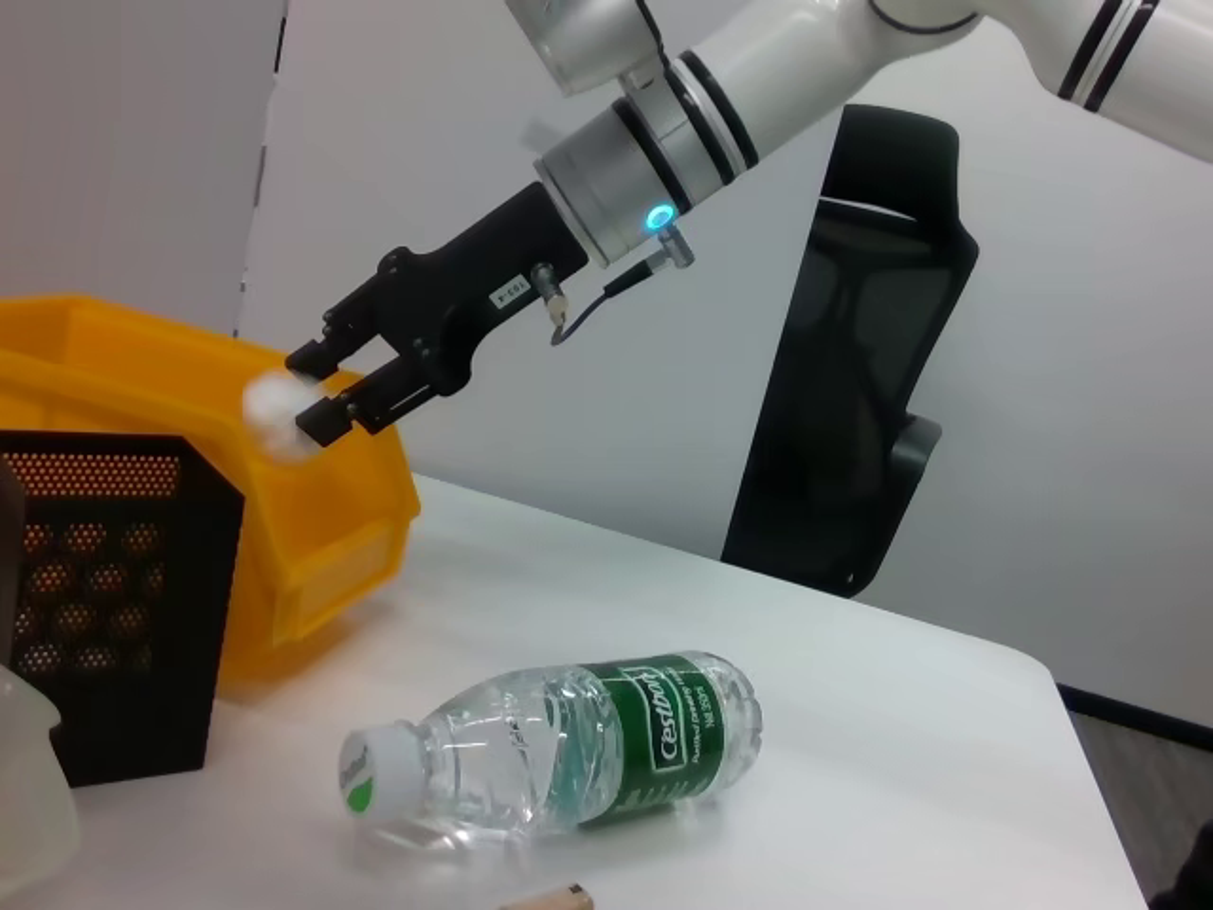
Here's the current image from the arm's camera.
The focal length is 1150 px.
In the real world, how wide is the bottle at (550, 749)? 5.8 centimetres
